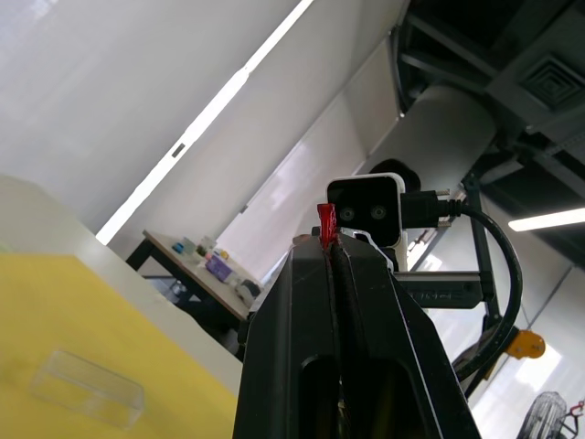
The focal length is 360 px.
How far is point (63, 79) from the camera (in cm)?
82.8
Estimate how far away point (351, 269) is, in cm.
7.4
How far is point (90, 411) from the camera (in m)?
0.304
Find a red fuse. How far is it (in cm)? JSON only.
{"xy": [326, 222], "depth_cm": 9.6}
